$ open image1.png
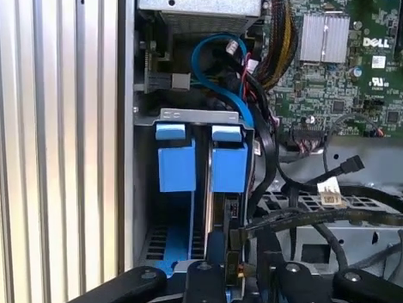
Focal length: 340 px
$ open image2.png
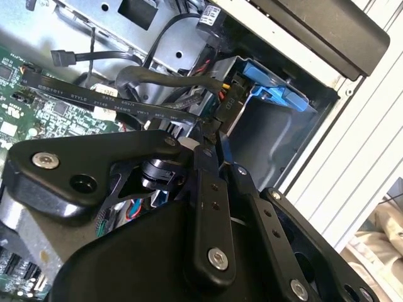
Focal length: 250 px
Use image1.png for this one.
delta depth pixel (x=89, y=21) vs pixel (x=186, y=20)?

13.7 cm

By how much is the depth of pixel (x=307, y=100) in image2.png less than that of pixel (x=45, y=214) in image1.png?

20.1 cm

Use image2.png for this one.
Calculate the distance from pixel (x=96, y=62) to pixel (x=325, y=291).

27.9 cm

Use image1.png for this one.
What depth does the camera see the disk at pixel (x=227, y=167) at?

19.7 cm

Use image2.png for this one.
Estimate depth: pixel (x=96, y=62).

26.6 cm

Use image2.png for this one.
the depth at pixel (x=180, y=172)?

11.1 cm

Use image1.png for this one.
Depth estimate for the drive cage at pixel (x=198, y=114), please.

19.0 cm

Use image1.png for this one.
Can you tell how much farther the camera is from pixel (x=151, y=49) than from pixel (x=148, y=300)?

9.5 cm

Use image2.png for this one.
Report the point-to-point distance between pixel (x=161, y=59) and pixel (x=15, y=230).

15.7 cm

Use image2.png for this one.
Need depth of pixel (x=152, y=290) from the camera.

5.6 cm

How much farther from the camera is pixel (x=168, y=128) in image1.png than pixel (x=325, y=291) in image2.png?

11.0 cm

